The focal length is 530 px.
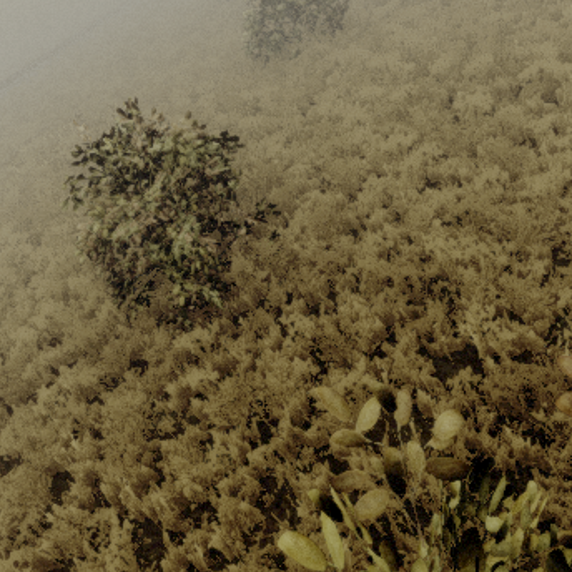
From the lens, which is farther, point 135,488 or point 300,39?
point 300,39

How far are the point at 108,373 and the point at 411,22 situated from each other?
40.7ft

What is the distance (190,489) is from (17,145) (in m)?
18.3

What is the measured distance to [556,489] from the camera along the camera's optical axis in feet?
15.7

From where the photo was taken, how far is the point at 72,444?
20.8ft

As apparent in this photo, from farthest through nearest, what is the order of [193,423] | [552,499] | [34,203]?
1. [34,203]
2. [193,423]
3. [552,499]

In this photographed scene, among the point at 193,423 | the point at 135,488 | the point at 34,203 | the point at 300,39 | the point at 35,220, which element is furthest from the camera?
the point at 300,39

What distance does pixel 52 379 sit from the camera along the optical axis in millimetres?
7991

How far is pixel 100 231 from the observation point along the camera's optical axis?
22.6ft

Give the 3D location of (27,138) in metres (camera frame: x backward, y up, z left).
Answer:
(-20.04, 6.03, 10.68)

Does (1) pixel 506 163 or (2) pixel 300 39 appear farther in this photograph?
(2) pixel 300 39

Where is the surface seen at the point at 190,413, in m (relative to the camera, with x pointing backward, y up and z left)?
(-6.71, -1.51, 1.21)

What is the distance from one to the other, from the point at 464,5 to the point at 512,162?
7.34m

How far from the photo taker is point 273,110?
1270cm

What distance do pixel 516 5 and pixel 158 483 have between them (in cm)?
1239

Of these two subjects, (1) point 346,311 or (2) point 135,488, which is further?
(1) point 346,311

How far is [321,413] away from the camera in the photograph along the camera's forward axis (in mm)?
5591

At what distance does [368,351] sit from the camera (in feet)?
21.1

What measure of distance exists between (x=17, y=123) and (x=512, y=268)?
930 inches

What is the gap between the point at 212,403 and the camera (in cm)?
589

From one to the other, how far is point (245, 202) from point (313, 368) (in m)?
4.69

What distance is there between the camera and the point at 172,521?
5509 mm
